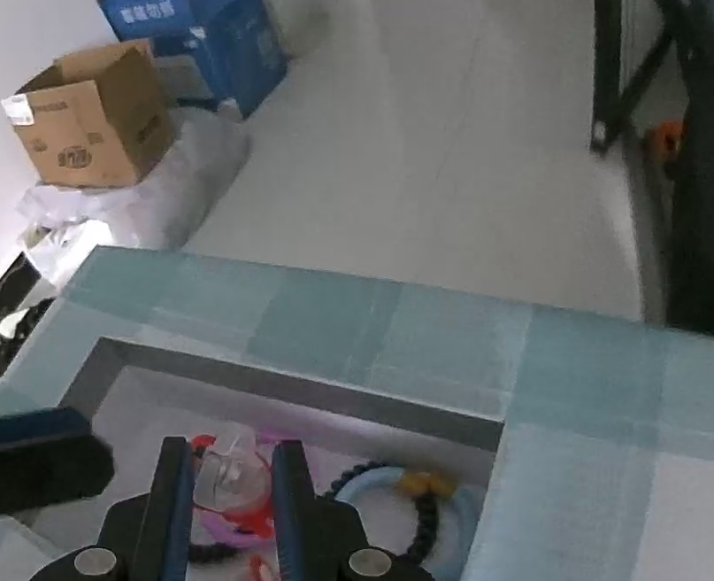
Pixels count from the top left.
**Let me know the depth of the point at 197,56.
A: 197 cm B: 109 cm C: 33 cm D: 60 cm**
B

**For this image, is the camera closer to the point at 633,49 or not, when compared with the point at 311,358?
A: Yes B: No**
B

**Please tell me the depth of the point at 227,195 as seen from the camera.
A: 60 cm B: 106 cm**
B

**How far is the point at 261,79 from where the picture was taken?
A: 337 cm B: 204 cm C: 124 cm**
C

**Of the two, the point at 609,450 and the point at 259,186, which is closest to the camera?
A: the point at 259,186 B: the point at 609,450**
B

